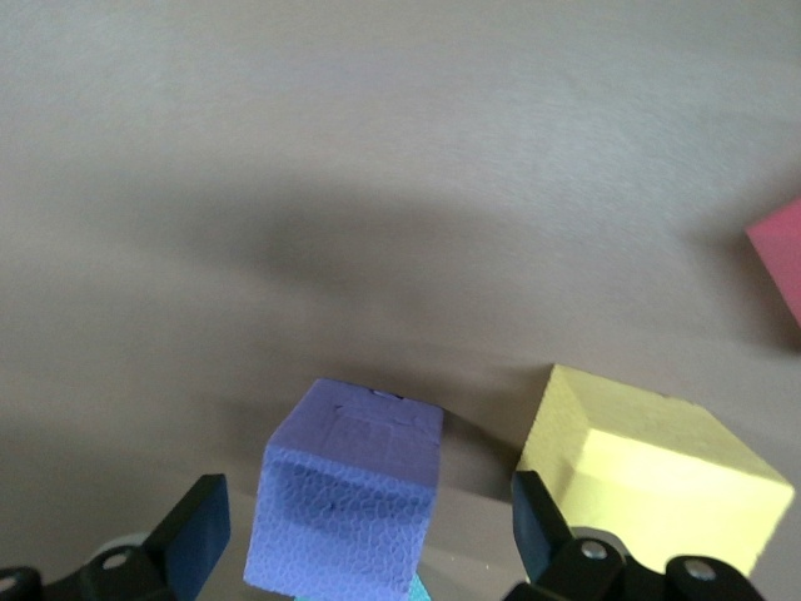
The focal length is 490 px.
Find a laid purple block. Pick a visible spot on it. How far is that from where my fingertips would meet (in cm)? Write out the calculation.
Where the fingertips would meet: pixel (371, 478), depth ≈ 16.4 cm
Laid purple block: pixel (346, 497), depth ≈ 15.7 cm
Ahead = object depth - fingertip depth = 15.7 - 16.4 = -0.7 cm
Right of the fingertips ≈ -0.8 cm
Down from the fingertips ≈ 0.4 cm
Total distance = √(ahead² + right² + down²) = √((-0.7)² + (-0.8)² + 0.4²) = 1.1 cm
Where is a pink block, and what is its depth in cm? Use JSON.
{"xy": [774, 237], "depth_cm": 17.1}
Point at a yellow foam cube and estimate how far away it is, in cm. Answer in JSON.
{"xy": [638, 463], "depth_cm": 14.4}
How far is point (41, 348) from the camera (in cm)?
22.6
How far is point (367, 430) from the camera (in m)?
0.181
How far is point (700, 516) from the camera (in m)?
0.145
